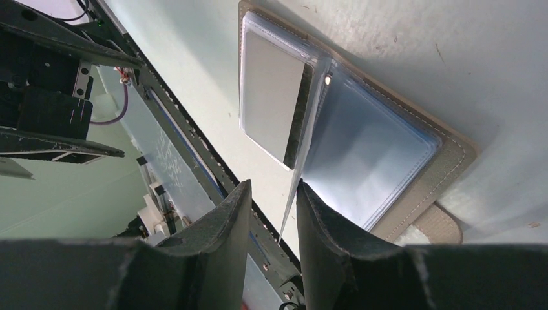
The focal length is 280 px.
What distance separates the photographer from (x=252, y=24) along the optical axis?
165mm

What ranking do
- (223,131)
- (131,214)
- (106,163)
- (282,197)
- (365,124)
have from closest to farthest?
(365,124) < (282,197) < (223,131) < (106,163) < (131,214)

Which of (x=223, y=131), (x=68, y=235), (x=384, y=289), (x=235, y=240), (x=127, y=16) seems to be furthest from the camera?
(x=68, y=235)

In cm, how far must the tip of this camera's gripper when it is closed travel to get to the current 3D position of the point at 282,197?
12.2

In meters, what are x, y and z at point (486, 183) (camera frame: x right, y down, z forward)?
(0.088, 0.012, 0.115)

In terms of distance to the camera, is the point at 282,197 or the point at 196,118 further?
the point at 196,118

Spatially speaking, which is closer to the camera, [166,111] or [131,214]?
[166,111]

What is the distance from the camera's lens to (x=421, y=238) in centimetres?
15.4

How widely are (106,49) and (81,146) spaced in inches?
3.04

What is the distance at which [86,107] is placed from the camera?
25.9cm

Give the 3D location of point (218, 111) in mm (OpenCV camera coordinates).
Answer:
(-62, -47, 297)

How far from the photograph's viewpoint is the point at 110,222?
1.85 m

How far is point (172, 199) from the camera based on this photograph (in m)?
0.81

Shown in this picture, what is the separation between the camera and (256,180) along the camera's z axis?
29.7 cm

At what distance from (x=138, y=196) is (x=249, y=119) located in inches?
74.69

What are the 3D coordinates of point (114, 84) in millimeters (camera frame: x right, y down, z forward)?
(-443, -193, 753)

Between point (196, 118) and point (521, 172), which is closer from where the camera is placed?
point (521, 172)

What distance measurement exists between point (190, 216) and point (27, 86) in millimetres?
512

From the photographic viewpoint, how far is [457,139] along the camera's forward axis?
0.369ft

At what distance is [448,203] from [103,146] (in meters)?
0.24

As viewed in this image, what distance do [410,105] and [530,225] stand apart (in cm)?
6.6

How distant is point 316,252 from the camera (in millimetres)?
79

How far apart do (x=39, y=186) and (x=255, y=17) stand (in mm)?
1694

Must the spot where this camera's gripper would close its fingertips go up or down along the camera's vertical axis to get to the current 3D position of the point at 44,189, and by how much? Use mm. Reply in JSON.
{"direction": "down", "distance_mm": 158}

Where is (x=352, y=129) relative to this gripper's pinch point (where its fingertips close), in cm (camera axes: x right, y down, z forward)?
(4.0, -3.0, -0.8)

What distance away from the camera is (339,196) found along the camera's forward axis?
173 millimetres

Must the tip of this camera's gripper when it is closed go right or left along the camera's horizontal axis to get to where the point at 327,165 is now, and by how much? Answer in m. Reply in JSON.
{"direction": "right", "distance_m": 0.033}
